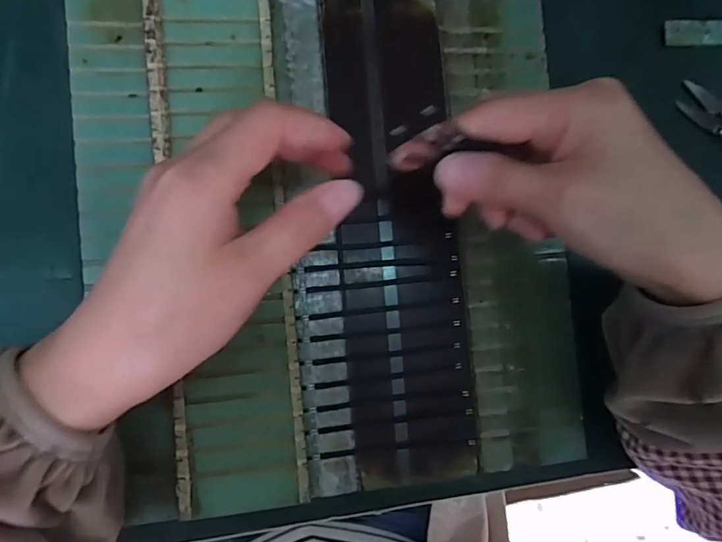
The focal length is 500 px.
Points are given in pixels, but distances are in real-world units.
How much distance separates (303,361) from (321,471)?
58 mm

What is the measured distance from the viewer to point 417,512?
0.418 metres

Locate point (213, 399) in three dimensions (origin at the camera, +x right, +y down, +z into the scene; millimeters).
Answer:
(-74, 64, 239)

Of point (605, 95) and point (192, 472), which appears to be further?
point (192, 472)

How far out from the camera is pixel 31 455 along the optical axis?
0.510 feet

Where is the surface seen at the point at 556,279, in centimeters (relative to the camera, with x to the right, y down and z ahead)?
(11.2, 0.6, 29.5)

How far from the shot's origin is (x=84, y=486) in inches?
6.72

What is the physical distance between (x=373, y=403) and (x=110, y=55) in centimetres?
22.4

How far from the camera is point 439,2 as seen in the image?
0.957ft

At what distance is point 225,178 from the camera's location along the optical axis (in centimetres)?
17.1

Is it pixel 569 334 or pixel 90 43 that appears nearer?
pixel 90 43

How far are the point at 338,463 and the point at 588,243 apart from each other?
0.159 metres

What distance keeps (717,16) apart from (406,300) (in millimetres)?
264

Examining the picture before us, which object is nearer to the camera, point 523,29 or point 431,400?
point 431,400

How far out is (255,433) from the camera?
242 millimetres

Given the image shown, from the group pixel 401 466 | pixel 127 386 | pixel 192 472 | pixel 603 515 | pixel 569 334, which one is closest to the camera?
pixel 127 386

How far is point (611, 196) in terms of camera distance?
19.5 centimetres

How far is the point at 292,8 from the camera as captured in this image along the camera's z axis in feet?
0.893

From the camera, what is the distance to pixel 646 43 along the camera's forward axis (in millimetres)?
322

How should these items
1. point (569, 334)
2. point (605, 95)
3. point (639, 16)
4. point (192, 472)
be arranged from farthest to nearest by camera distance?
point (639, 16)
point (569, 334)
point (192, 472)
point (605, 95)

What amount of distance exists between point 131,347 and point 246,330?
8.6 centimetres

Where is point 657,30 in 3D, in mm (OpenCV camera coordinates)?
(179, -145, 324)

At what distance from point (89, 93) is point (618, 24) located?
1.002 feet
